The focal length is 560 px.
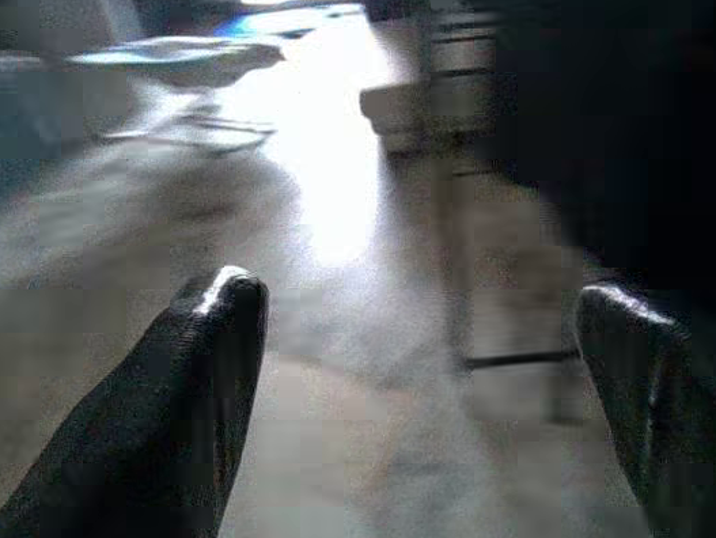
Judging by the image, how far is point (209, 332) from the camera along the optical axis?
7.4cm

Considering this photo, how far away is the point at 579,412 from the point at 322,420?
1.248ft

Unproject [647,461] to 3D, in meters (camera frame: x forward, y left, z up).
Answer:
(0.074, -0.040, -0.027)

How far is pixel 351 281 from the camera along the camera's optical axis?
1052mm

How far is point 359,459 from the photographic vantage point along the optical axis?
2.589 ft

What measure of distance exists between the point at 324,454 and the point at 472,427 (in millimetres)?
218

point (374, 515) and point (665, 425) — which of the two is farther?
point (374, 515)

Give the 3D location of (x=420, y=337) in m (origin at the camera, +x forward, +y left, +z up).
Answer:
(0.922, -0.104, -0.115)

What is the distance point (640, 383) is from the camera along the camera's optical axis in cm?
7.6

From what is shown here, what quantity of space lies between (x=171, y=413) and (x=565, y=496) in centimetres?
77.7

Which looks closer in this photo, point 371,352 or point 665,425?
point 665,425

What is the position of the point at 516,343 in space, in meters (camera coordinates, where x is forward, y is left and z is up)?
(0.876, -0.255, -0.119)

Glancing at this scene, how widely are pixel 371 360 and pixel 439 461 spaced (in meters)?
0.202

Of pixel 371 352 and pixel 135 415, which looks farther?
pixel 371 352

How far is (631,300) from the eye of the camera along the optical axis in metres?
0.081

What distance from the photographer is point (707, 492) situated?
0.205ft

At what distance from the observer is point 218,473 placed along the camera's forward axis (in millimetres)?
73

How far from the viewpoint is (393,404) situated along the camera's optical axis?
842mm

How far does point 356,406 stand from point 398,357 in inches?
4.26

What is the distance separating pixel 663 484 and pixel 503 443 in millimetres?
757

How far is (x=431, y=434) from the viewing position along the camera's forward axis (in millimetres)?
800
